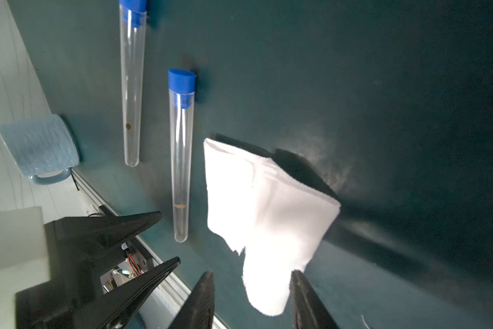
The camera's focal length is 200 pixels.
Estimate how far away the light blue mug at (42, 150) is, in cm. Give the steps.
Actual size ≈ 12.8 cm
Edges: (27, 119), (58, 181)
Apparent size = √((58 - 27)² + (181 - 119)²) = 69 px
Distance = focal length × actual size / apparent size = 200 × 12.8 / 69 = 37.1 cm
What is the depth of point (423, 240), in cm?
8.2
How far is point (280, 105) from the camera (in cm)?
10.2
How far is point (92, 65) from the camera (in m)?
0.232
